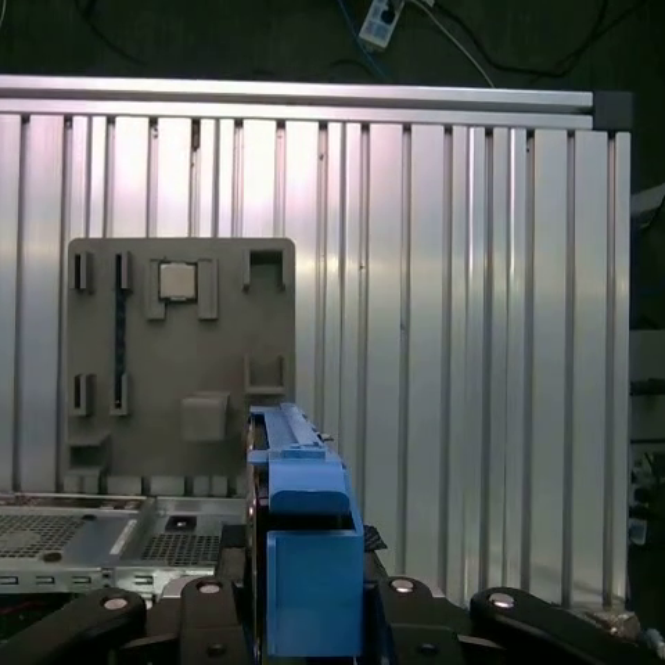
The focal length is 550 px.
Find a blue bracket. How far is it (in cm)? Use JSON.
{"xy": [313, 560], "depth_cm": 11.7}
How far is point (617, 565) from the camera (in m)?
0.52
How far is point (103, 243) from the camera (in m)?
0.50
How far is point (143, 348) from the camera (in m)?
0.50
